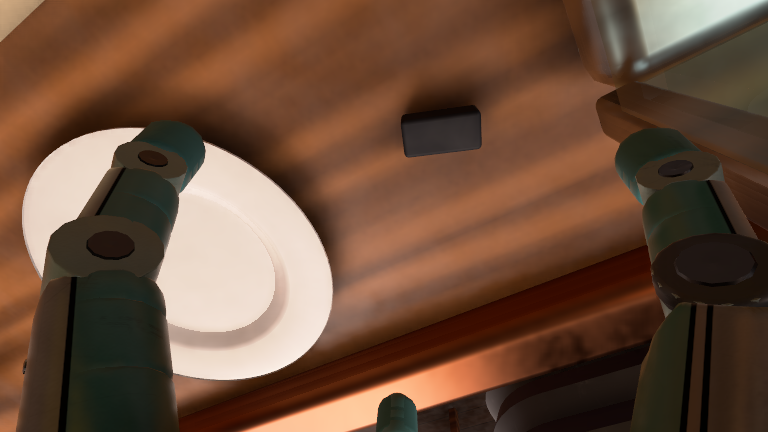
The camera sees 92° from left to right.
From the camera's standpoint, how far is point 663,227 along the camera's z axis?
77 mm

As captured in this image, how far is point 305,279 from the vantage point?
1.028 feet

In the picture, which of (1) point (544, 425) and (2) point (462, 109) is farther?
(1) point (544, 425)

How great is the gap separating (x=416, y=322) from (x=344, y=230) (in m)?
0.12

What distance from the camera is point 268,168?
28.5 cm

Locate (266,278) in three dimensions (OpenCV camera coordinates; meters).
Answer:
(-0.105, 0.056, 0.330)

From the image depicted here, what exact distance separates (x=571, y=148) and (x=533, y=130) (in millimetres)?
32

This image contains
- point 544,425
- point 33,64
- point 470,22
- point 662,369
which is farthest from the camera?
point 544,425

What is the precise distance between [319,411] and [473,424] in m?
2.06

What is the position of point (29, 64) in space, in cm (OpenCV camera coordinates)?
(-24.7, -10.6, 25.9)

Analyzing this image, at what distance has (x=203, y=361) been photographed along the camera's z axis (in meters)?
0.37

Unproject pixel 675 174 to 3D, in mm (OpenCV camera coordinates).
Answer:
(67, -10, 86)

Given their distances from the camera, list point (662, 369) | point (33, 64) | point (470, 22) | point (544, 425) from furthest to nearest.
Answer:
point (544, 425) > point (33, 64) > point (470, 22) > point (662, 369)

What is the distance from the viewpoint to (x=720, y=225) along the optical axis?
0.07 metres

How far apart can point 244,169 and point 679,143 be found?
0.812 feet

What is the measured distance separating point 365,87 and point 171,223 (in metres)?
0.19

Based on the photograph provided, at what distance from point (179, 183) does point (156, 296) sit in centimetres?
3.9

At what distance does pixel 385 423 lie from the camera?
0.16 metres

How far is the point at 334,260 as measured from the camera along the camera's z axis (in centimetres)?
32.2

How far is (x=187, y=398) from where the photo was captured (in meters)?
0.42

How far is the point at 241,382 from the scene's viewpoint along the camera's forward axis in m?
0.41

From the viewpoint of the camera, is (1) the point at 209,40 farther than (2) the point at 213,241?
No
